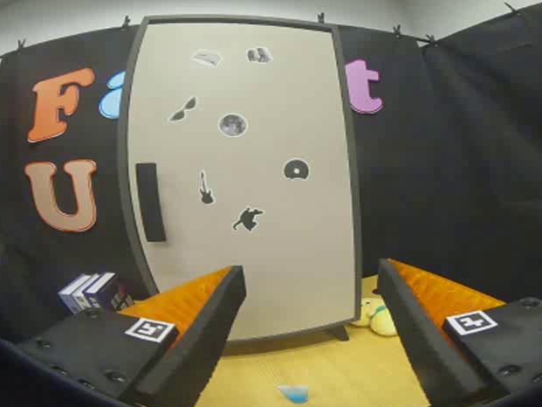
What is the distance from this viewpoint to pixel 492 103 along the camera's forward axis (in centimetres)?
79.8

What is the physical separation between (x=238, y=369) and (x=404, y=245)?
3.142 ft

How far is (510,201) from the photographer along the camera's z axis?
0.78 meters

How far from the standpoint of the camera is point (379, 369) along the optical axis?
21.52 inches

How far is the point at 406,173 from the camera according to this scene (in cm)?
116.6

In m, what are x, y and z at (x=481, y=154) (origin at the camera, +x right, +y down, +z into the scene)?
(0.819, -0.200, 0.884)

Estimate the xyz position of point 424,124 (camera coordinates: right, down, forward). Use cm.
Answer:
(68.6, -39.6, 110.3)

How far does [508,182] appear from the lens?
781 millimetres

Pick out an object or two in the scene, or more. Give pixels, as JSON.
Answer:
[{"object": "small blue scrap", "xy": [293, 394]}, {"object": "small yellow plush toy", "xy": [377, 318]}]

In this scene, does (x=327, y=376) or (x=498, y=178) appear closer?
(x=327, y=376)

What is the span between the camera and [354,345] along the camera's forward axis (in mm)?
668

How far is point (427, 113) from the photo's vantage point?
1.09 meters

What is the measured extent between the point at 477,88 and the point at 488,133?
0.23 meters

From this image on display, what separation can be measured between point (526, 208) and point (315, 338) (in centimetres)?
87.5

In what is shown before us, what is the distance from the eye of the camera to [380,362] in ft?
1.87

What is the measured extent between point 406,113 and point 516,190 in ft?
2.11
